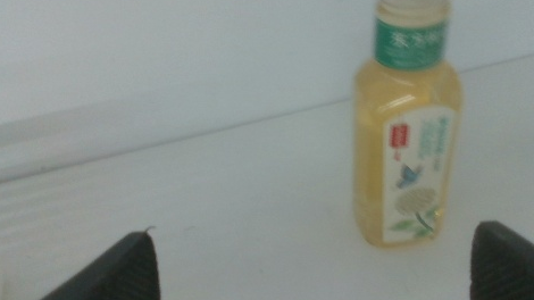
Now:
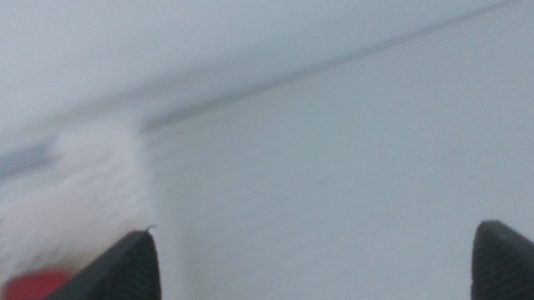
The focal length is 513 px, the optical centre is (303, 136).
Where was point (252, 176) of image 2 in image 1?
[98, 237]
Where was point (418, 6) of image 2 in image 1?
[303, 80]
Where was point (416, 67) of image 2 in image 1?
[299, 139]
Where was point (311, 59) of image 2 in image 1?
[194, 129]
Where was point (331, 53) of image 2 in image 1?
[215, 124]
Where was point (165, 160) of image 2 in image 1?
[7, 220]
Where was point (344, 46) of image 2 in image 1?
[229, 117]
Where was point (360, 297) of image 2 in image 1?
out of view
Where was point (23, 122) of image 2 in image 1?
out of view
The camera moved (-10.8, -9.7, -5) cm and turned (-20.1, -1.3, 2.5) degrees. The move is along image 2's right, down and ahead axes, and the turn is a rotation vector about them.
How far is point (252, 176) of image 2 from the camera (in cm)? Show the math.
Match in image 1: (98, 237)
Lens distortion: small
Corrected for the turn = (98, 237) rotated by (20.1, 1.3, -2.5) degrees = (114, 64)
Shift in x = 114 - 252 = -138 px
Pixels from centre = 114 - 303 = -189 px
Depth = (focal length * move right - pixels from centre * move ahead) / shift = (513 * (-10.8) - (-189) * (-5)) / (-138) = (-5540.4 - 945) / (-138) = -6485.4 / (-138) = 47.0 cm
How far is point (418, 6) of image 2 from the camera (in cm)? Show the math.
Match in image 1: (303, 80)
Lens distortion: small
Corrected for the turn = (303, 80) rotated by (20.1, 1.3, -2.5) degrees = (308, -118)
Shift in y = -118 - 6 = -124 px
Pixels from centre = -118 - 136 = -254 px
Depth = (focal length * move down - pixels from centre * move ahead) / shift = (513 * (-9.7) - (-254) * (-5)) / (-124) = (-4976.1 - 1270) / (-124) = -6246.1 / (-124) = 50.4 cm
